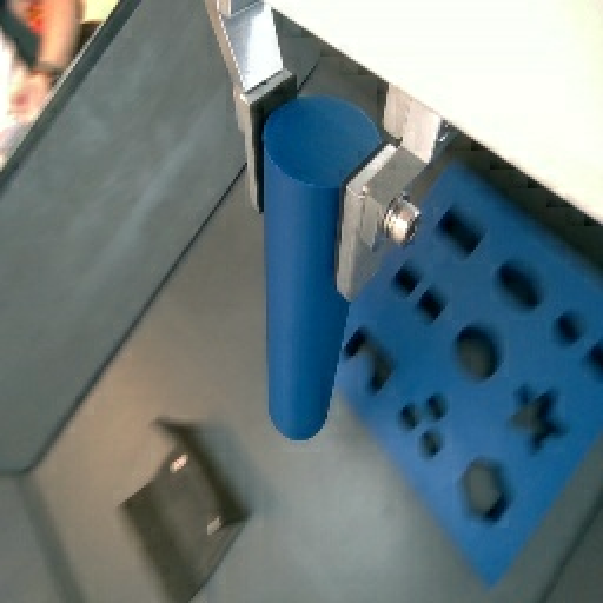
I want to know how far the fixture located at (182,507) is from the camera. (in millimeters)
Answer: approx. 453 millimeters
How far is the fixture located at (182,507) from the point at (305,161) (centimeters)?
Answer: approx. 42.7 centimeters
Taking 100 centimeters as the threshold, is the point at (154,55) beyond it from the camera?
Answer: no
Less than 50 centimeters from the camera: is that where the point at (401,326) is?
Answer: yes
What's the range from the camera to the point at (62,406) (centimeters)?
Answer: approx. 52.9 centimeters
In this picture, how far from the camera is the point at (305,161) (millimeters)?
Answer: approx. 120 millimeters
